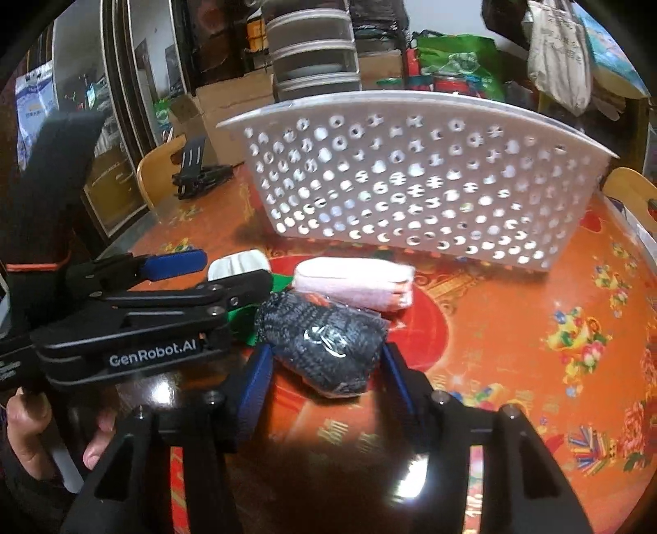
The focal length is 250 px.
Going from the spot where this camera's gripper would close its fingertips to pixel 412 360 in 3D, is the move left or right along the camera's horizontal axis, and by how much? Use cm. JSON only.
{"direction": "right", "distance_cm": 4.9}

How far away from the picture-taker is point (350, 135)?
0.427 ft

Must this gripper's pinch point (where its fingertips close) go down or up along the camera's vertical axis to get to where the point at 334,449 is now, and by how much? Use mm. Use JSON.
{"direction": "down", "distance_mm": 49}

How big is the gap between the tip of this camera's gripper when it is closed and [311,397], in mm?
29

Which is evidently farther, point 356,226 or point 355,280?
point 356,226

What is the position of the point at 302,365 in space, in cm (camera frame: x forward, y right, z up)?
(11.1, -1.1, -3.8)

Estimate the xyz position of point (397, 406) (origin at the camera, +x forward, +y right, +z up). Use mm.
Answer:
(89, 29, -49)

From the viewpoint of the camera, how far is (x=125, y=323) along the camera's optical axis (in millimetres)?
73

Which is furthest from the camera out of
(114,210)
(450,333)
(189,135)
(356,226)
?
(114,210)

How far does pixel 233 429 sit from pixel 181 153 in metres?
0.776

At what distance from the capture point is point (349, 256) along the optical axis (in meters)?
0.214

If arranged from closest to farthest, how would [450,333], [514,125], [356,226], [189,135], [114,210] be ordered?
[514,125], [450,333], [356,226], [189,135], [114,210]

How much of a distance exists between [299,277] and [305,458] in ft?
0.362

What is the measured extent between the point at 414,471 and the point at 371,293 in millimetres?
104

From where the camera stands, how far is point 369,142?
13.0 centimetres

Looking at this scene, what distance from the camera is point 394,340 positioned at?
149 mm

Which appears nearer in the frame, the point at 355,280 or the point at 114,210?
the point at 355,280

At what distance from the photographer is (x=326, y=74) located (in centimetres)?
47.8

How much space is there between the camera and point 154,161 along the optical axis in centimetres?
48.8

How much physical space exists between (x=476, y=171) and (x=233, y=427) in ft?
0.552

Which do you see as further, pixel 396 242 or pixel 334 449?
pixel 396 242

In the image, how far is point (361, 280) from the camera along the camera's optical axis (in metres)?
0.150

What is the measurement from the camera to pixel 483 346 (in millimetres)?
133

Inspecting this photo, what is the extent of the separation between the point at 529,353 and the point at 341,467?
13.4 centimetres

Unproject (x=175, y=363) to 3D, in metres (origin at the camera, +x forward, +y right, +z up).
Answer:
(0.081, -0.058, -0.032)

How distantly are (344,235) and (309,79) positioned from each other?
21.63 inches

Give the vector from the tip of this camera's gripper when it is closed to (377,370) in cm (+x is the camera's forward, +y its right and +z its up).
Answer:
(0.7, 2.9, -1.4)
